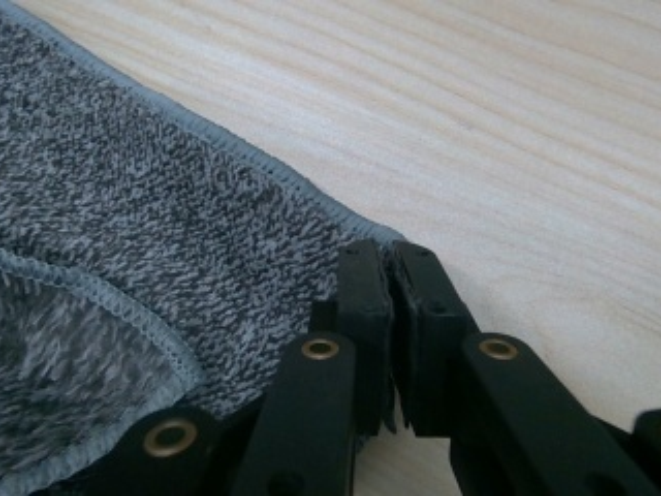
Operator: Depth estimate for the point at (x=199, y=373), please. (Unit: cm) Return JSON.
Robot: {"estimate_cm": 9.0}
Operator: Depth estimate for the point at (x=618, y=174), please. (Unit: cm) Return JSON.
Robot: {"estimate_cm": 12.3}
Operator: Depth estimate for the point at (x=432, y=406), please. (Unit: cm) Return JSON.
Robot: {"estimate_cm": 7.4}
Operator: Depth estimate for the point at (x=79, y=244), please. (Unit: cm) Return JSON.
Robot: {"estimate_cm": 10.0}
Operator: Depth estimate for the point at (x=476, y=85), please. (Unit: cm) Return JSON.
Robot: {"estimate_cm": 13.3}
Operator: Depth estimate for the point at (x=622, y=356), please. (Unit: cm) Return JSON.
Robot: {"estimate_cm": 10.8}
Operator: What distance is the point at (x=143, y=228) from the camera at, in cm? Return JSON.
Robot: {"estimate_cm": 10.2}
